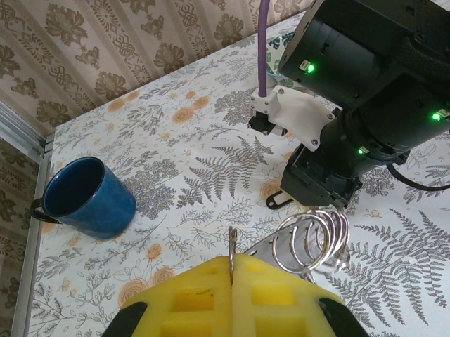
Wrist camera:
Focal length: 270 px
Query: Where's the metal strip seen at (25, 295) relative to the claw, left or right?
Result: From what I can see, left.
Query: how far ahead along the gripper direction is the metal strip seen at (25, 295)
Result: I'd say 19.7 centimeters.
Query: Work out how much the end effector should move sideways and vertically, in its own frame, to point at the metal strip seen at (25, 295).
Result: The gripper should go 28.9 centimeters to the left and 25.7 centimeters down.
